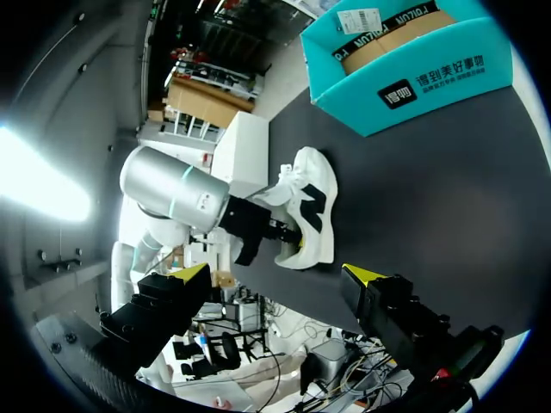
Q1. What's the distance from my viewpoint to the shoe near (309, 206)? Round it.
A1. 0.4m

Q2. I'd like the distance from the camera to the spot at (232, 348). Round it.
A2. 1.7m

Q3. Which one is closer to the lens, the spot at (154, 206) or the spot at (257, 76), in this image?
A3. the spot at (154, 206)

